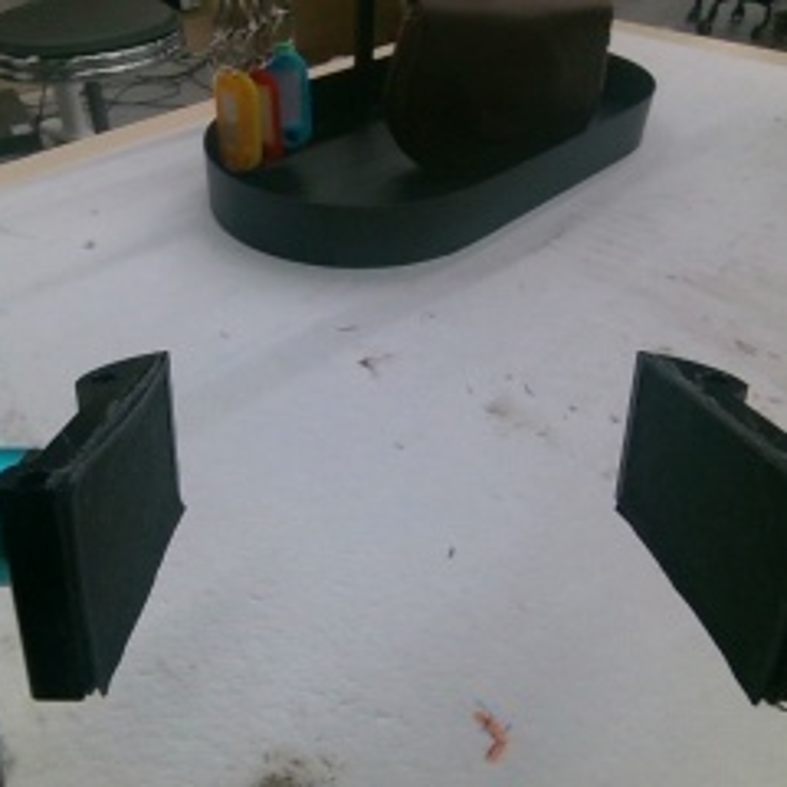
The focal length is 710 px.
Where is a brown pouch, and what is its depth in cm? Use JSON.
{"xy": [500, 60], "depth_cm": 33.1}
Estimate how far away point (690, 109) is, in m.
0.47
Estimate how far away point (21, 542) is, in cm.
7.2
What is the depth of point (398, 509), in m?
0.21
